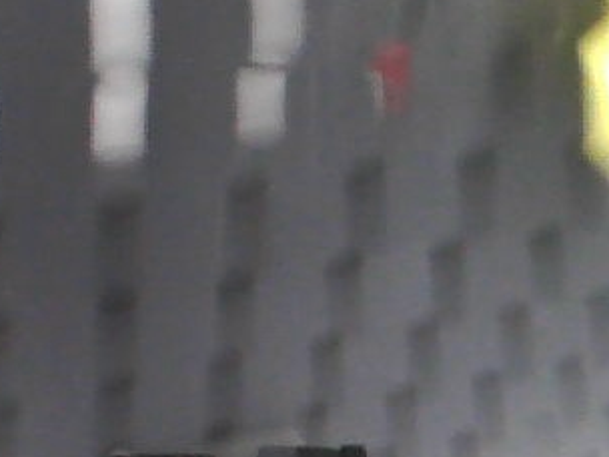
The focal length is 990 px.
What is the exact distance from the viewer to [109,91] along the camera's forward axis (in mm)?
115

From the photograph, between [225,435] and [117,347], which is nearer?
[117,347]

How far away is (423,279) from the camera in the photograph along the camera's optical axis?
0.155 metres

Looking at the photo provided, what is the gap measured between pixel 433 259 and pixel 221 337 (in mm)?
35

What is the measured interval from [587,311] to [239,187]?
0.076m

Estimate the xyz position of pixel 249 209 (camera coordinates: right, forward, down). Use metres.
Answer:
(-0.007, 0.133, -0.003)

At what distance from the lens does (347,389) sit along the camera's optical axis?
16.4 centimetres

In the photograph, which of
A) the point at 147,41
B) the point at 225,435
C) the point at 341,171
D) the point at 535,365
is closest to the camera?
the point at 147,41

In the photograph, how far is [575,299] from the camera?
0.173 m

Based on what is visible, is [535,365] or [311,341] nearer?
[311,341]

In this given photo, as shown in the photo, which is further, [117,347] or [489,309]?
[489,309]

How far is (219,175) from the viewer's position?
0.128m

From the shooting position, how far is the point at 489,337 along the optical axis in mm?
170

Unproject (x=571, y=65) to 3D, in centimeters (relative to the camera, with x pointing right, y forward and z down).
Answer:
(3.6, 13.9, -2.2)

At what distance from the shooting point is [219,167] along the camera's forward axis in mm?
127

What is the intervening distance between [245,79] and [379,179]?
28 millimetres

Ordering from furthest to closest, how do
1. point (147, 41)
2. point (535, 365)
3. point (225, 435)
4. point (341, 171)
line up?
point (535, 365) > point (225, 435) > point (341, 171) > point (147, 41)

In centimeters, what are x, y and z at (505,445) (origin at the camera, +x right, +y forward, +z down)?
(3.9, 19.4, 4.2)

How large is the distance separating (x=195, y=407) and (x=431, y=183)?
50 mm

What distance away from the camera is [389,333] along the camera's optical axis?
0.525 feet

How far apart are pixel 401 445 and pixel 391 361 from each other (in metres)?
0.024

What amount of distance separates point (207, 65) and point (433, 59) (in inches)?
1.21

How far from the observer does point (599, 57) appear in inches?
5.41
